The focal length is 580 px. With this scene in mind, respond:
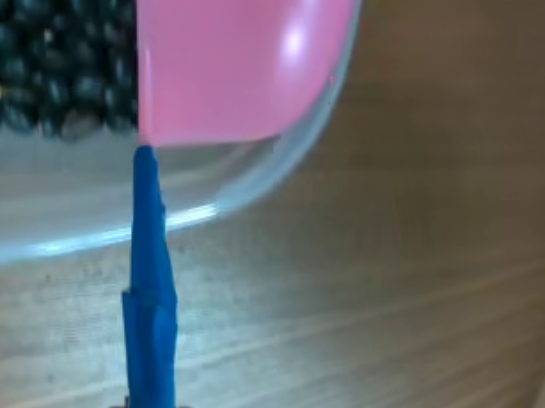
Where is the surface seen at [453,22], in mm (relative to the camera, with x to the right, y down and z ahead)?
(80, -83, 286)

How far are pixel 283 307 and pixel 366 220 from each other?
6.0 centimetres

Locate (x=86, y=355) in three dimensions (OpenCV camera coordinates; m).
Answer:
(-0.073, 0.060, 0.217)

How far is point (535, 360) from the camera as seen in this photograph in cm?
51.0

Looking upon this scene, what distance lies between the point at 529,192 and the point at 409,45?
16.7 centimetres

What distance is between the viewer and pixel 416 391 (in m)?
0.401

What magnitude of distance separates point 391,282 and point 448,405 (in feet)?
0.523

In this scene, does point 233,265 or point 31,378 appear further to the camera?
point 233,265

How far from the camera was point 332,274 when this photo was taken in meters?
0.298

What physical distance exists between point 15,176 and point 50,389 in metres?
0.090

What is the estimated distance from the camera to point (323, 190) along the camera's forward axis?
0.271 m

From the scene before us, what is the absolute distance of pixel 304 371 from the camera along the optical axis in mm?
313

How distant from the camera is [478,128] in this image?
0.331m

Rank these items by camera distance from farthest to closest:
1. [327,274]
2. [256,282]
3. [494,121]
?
1. [494,121]
2. [327,274]
3. [256,282]

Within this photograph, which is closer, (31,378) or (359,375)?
(31,378)

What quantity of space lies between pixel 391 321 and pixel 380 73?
0.492 feet

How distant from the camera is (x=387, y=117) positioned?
28.2cm

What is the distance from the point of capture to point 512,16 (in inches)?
12.37

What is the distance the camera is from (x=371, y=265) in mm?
316

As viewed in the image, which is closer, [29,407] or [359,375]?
[29,407]

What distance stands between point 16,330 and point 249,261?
105 mm

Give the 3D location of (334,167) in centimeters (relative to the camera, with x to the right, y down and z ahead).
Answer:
(2.6, -1.6, 27.0)

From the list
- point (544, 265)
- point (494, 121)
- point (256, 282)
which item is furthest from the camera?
point (544, 265)
